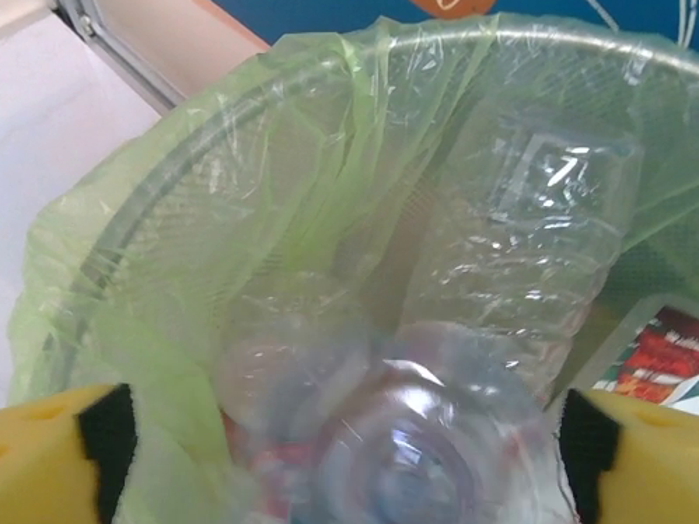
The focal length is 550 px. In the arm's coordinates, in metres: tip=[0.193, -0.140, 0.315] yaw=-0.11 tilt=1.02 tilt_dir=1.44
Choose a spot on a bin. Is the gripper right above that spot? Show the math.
Bin: at (294, 160)
Going straight down, the gripper lands at: (325, 517)
Offset right in the picture ≈ -0.016 m
Offset up in the picture ≈ 0.090 m
Picture right, in the arm's axes = (cos(yaw), sin(yaw)) = (cos(-0.11), sin(-0.11)) = (0.994, -0.110)
Picture up, in the arm's axes = (-sin(yaw), cos(yaw)) = (0.110, 0.994)
Move = offset right × picture right + offset up × picture up = -0.016 × (0.994, -0.110) + 0.090 × (0.110, 0.994) = (-0.006, 0.091) m
New position = tip + move = (0.193, -0.140) + (-0.006, 0.091) = (0.187, -0.049) m
Length of the move = √((-0.006)² + 0.091²) = 0.091 m
Lined up (within 0.02 m)? 0.091 ≥ 0.02, so no
